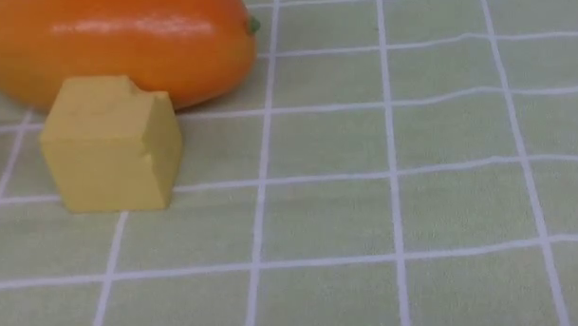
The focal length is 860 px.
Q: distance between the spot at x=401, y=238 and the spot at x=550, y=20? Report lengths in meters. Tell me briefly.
From the spot at x=401, y=238 to the spot at x=550, y=20 it is 0.143 meters.

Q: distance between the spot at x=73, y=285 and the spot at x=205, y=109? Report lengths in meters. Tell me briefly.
From the spot at x=73, y=285 to the spot at x=205, y=109 it is 0.094 meters.

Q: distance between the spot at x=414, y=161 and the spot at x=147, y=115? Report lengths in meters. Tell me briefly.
From the spot at x=414, y=161 to the spot at x=147, y=115 it is 0.100 meters.

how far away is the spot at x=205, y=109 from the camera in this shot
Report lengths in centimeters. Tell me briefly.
Seen from the camera, the spot at x=205, y=109 lies at a depth of 36.5 centimeters.

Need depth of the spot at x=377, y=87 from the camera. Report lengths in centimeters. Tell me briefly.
From where the picture was taken, the spot at x=377, y=87 is about 36.1 centimeters away.

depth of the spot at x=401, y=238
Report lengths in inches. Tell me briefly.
From the viewpoint of this photo, the spot at x=401, y=238 is 11.8 inches away.

